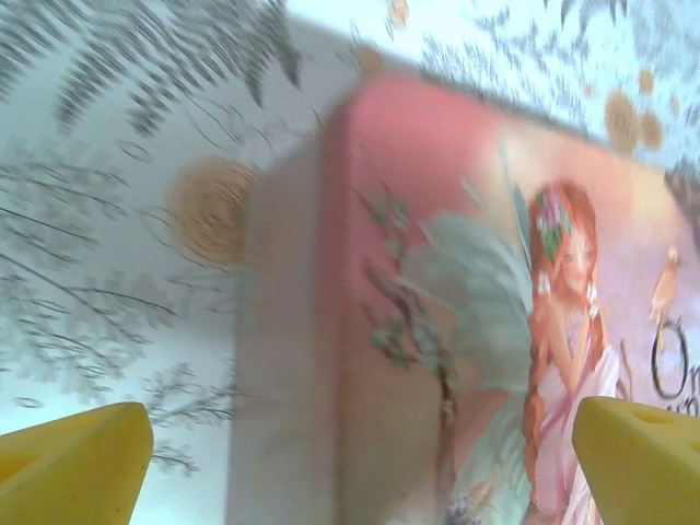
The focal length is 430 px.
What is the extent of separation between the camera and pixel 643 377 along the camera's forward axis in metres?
0.141

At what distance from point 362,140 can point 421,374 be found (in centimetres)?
5.2

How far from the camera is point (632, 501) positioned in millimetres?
76

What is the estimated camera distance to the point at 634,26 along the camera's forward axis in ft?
1.053

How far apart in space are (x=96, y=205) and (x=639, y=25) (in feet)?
1.284

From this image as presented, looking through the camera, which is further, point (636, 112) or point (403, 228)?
point (636, 112)

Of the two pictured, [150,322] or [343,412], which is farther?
[150,322]

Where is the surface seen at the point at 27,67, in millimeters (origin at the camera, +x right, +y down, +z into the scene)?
(-100, -60, 130)

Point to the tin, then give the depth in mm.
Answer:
(438, 328), 95 mm

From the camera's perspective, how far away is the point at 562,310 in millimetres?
119

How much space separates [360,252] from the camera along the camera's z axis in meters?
0.091

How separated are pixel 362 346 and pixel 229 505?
106 millimetres

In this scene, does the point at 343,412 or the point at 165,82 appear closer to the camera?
the point at 343,412

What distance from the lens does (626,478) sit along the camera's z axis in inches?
3.05

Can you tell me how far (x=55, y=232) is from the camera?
0.131 meters

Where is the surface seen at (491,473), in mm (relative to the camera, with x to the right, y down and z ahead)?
(33, 50, 100)

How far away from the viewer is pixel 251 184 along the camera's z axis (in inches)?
6.44

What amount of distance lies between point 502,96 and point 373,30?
8.8 cm
